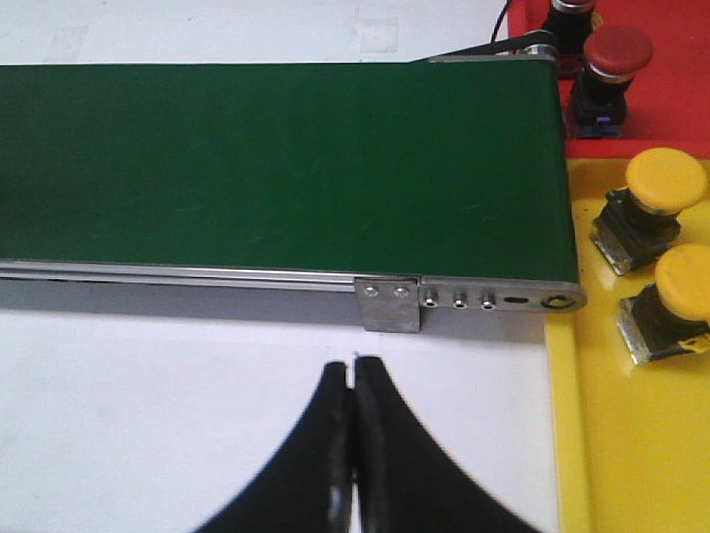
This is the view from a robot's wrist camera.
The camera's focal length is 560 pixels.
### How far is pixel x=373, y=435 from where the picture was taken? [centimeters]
Estimated at 8.4 centimeters.

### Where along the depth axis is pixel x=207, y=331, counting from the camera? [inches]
14.0 inches, roughly.

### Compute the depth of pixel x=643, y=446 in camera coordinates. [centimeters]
Roughly 29.9 centimeters from the viewpoint.

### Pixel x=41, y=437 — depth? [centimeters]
Depth: 33.6 centimeters.

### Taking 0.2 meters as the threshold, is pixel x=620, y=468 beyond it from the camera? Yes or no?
yes

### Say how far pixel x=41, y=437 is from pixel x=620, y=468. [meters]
Around 0.323 meters, point to point.

